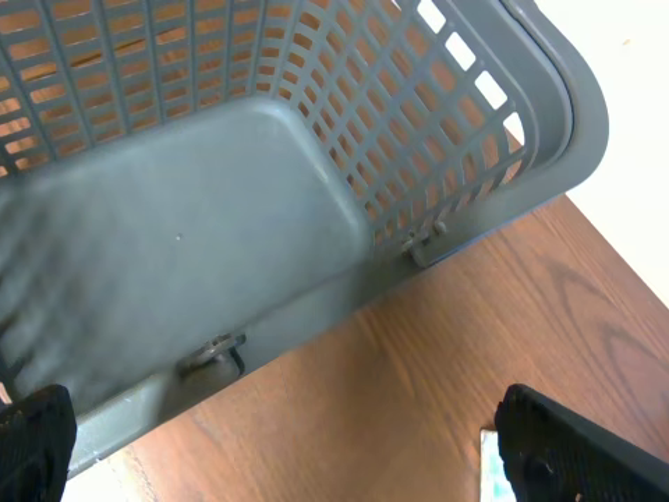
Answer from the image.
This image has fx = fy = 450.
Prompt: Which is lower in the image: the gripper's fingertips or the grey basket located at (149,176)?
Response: The gripper's fingertips

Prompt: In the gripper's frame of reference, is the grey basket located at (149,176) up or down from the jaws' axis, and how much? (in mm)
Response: Down 62 mm

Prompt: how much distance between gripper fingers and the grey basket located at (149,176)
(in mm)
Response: Roughly 407 mm

